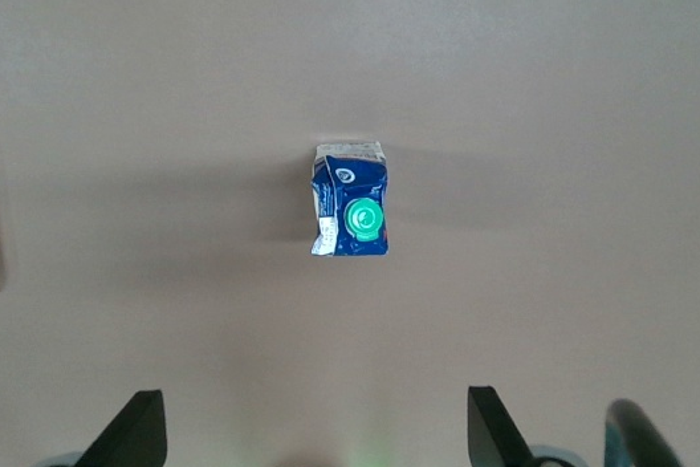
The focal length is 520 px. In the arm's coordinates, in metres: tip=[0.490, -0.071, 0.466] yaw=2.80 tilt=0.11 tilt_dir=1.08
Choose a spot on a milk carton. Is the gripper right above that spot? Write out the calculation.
Milk carton: at (350, 206)
Where the gripper would land: (339, 207)
Offset right in the picture ~ 0.009 m
Offset up in the picture ~ 0.001 m
Picture right, in the arm's axes = (cos(yaw), sin(yaw)) = (cos(2.80), sin(2.80)) = (-0.942, 0.335)
Picture up, in the arm's axes = (-sin(yaw), cos(yaw)) = (-0.335, -0.942)
Move = offset right * picture right + offset up * picture up = 0.009 * (-0.942, 0.335) + 0.001 * (-0.335, -0.942) = (-0.009, 0.002) m
Goal = tip + move = (0.490, -0.071) + (-0.009, 0.002) = (0.481, -0.069) m
Distance to move = sqrt((-0.009)**2 + 0.002**2) = 0.009 m
Lined up (within 0.02 m)? 0.009 < 0.02, so yes
